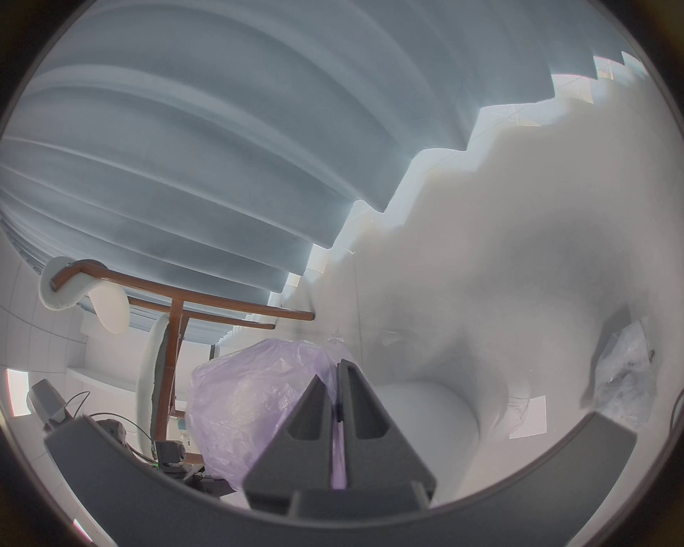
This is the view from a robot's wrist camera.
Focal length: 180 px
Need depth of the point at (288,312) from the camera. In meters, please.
0.515
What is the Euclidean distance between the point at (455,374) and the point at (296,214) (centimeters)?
45.2
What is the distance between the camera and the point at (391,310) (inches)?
13.7
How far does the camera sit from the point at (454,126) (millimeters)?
250
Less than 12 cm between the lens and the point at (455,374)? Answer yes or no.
No.
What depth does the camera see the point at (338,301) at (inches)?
19.3
